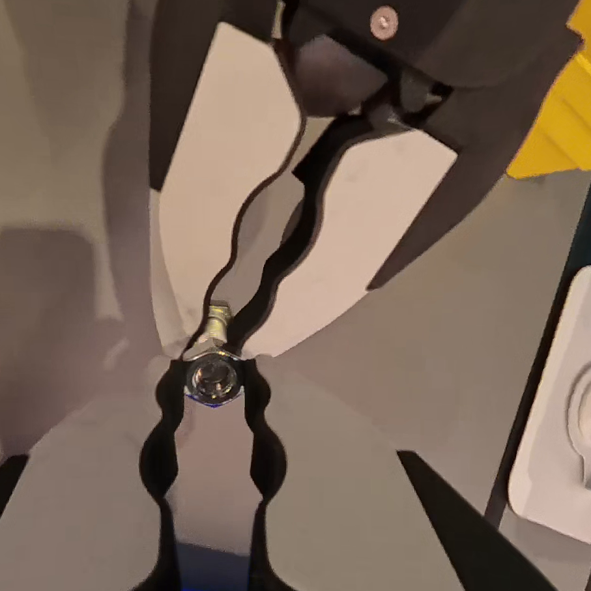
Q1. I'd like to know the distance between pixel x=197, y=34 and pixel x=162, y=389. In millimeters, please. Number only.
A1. 80

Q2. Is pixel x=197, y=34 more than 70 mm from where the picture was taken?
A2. yes

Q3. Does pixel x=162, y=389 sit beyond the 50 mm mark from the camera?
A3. yes

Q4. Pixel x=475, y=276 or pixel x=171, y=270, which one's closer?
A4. pixel x=171, y=270

